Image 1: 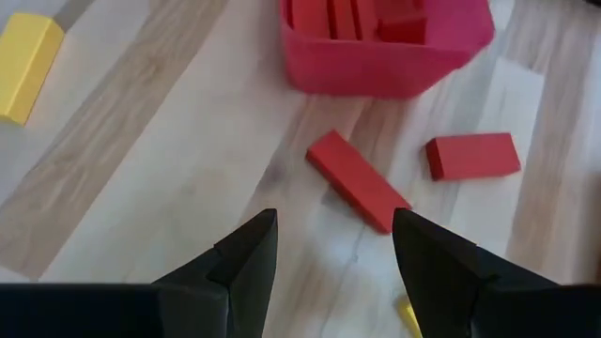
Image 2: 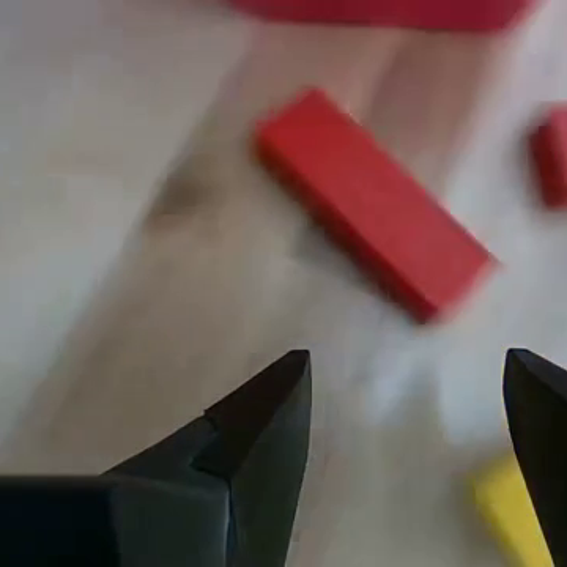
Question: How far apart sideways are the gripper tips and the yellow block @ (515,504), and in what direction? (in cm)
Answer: right by 3.0 cm

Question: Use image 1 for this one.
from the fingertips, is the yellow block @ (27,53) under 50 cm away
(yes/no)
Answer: yes

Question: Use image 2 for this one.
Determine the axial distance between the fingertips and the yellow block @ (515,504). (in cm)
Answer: roughly 0.5 cm

